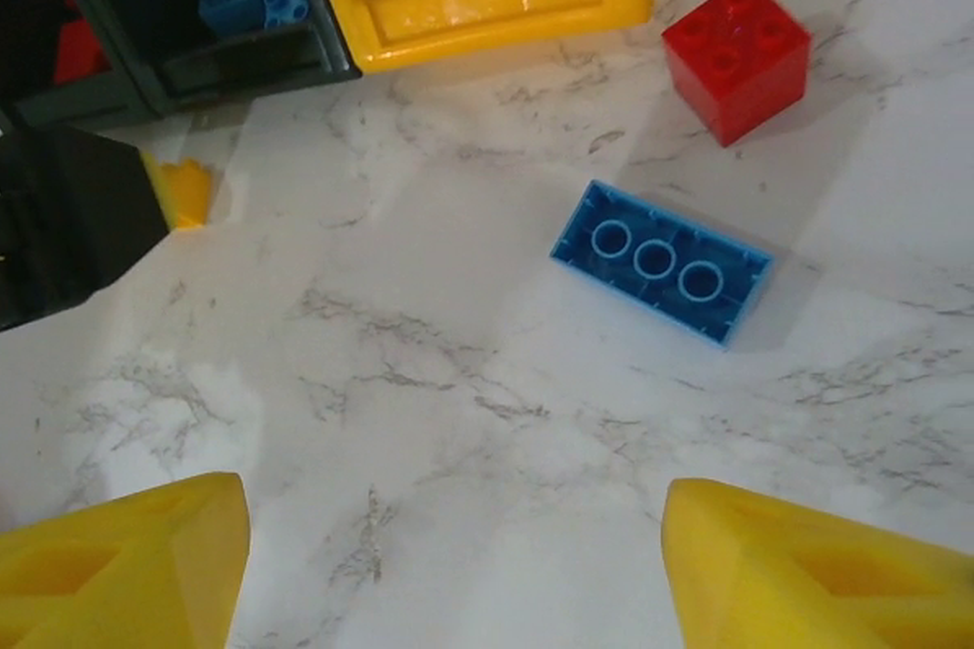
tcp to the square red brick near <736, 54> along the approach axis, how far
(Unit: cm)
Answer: 13.2 cm.
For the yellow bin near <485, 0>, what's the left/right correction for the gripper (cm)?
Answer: Right by 1.0 cm.
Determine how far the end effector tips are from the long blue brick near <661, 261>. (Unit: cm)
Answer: 14.1 cm.
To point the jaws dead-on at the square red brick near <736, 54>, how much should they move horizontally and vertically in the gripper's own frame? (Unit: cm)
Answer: Right by 8.4 cm / up by 4.9 cm.
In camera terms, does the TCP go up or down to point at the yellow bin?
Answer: Up.
